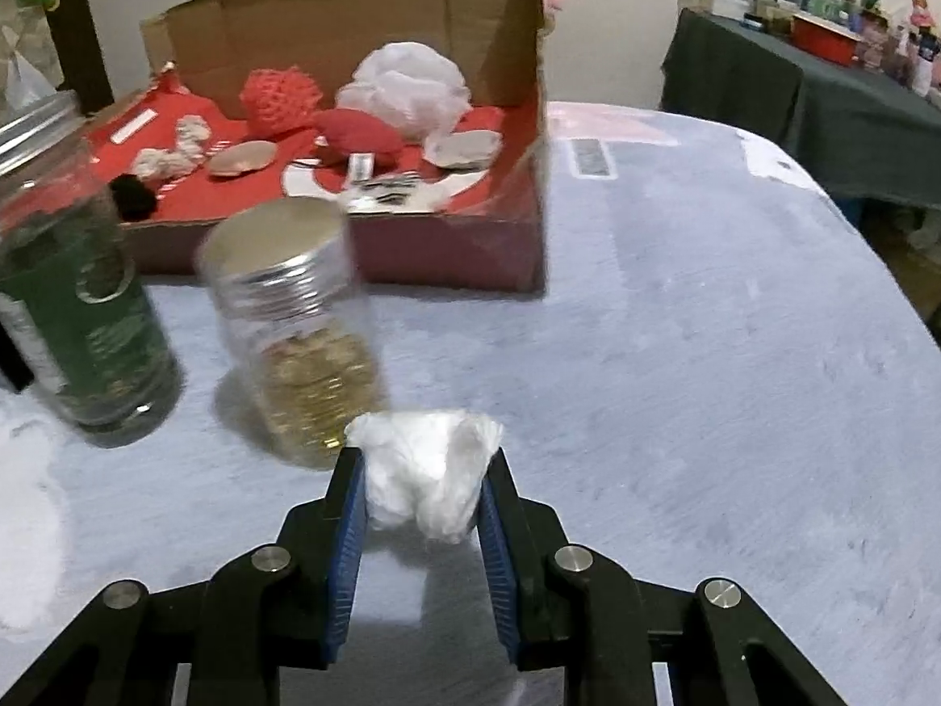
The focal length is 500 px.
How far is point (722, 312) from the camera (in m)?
0.19
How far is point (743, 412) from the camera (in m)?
0.15
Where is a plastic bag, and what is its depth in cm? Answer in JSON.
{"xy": [405, 85], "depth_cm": 31.2}
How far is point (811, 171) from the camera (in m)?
0.58
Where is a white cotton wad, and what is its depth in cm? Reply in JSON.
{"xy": [428, 460], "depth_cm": 11.1}
